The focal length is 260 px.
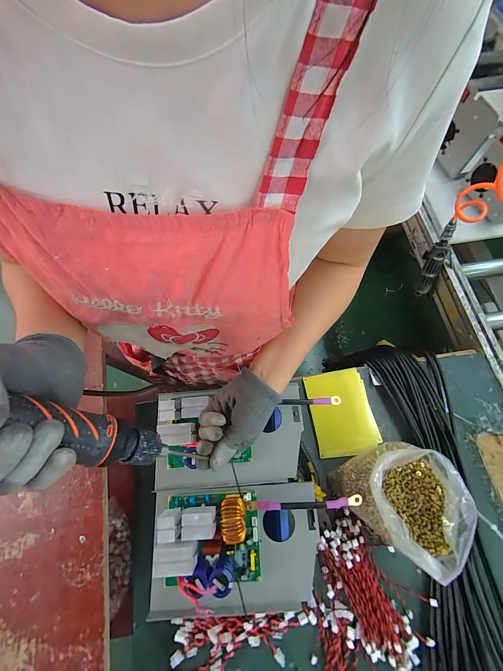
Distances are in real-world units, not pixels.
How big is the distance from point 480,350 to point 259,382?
59.1 centimetres

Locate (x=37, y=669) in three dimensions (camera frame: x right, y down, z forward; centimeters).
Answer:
(-32.6, 50.7, 39.5)

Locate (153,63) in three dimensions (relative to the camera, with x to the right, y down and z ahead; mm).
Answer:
(-50, -140, 134)

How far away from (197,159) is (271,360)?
0.23 m

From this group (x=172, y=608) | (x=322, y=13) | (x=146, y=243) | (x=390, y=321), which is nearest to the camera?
(x=322, y=13)

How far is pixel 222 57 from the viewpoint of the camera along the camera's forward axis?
13.1 cm

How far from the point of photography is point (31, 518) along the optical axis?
1.522 ft

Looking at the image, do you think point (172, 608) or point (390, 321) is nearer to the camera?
point (172, 608)

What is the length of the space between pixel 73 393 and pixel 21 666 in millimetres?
526

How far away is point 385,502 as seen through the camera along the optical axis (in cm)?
41.1

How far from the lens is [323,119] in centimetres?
15.0

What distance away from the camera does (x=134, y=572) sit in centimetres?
48.0

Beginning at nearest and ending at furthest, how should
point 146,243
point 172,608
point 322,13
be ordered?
point 322,13
point 146,243
point 172,608

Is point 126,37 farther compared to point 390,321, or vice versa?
point 390,321

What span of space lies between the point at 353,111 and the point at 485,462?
2.280 ft

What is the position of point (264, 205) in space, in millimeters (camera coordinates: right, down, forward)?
(9, -89, 179)

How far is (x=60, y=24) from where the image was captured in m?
0.12

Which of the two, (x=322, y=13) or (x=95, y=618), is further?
(x=95, y=618)

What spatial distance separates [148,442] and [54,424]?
8.7cm

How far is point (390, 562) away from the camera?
47.8 centimetres

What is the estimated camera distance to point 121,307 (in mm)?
240

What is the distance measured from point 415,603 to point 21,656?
2.115ft

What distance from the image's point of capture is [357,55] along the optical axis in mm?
135
